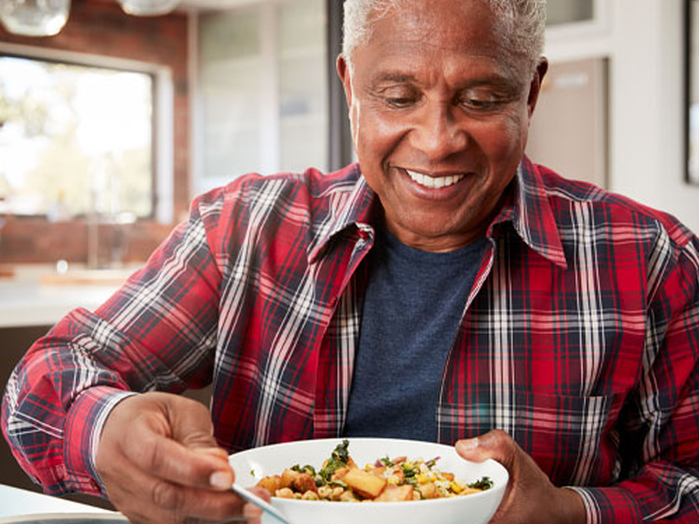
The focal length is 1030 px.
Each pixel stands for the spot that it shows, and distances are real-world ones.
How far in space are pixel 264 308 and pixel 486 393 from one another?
0.33 metres

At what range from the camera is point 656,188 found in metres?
4.30

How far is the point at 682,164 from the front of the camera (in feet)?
14.5

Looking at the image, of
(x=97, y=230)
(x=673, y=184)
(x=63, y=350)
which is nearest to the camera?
(x=63, y=350)

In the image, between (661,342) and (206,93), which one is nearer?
(661,342)

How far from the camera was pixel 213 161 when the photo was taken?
6.96m

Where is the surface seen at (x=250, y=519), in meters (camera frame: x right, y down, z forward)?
(-0.08, 0.21, 0.85)

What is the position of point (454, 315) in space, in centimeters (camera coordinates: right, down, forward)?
(14, 7, 139)

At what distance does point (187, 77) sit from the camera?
7038 millimetres

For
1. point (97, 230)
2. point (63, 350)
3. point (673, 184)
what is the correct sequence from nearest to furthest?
point (63, 350) < point (673, 184) < point (97, 230)

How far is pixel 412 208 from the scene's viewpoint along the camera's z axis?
134 centimetres

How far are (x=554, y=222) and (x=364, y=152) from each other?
28cm

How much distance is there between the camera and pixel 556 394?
134cm

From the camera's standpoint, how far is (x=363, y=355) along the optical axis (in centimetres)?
139

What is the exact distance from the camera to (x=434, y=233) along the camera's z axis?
1.36 m

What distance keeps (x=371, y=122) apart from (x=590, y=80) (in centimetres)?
329

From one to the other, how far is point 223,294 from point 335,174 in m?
0.28

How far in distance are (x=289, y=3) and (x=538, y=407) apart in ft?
17.8

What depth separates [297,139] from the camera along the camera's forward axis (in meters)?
6.44

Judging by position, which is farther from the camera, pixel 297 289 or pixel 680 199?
pixel 680 199

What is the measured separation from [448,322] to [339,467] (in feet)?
1.15

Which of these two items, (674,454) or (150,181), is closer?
(674,454)

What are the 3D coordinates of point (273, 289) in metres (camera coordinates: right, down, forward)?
(-0.11, 0.04, 1.44)
